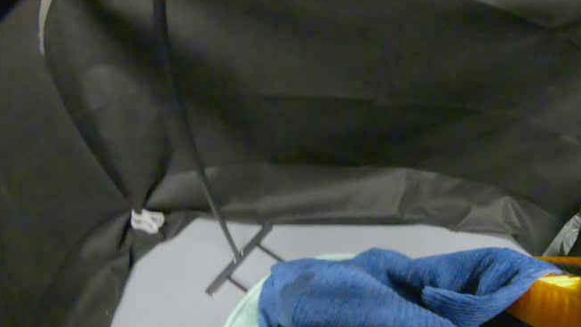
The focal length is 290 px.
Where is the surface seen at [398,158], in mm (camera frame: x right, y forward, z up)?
(275, 695, 21)

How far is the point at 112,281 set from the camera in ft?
2.354

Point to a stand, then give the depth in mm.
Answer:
[242,261], 807 mm

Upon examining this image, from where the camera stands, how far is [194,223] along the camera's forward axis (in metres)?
0.924

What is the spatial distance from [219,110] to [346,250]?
23.10 inches

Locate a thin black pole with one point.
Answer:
(186,128)

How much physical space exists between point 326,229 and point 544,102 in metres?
0.782

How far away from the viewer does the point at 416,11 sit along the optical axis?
42.6cm

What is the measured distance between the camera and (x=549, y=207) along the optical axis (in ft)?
2.232

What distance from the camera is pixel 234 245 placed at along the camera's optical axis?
27.52 inches

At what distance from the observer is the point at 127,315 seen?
2.068 feet

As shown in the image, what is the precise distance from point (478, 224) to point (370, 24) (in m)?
0.821

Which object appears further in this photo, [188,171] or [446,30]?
[188,171]

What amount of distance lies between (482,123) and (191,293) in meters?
0.930

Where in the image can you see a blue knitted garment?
(377, 314)

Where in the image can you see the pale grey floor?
[172, 314]

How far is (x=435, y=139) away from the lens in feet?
2.072

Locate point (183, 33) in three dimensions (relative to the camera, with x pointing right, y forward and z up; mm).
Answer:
(-234, 507, 318)

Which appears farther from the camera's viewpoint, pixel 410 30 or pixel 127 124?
pixel 127 124

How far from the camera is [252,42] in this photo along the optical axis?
0.523 meters

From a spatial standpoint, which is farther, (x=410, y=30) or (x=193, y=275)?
(x=193, y=275)
